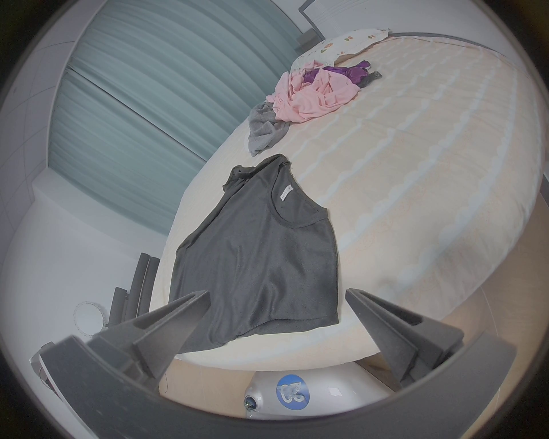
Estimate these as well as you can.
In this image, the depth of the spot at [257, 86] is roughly 1131 millimeters.
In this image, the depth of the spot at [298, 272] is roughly 186 millimeters.
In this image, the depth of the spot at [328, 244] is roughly 179 millimeters.
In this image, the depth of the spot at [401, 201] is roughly 138 millimeters.
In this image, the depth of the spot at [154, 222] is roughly 2032 millimeters.
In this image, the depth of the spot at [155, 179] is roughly 1559 millimeters.
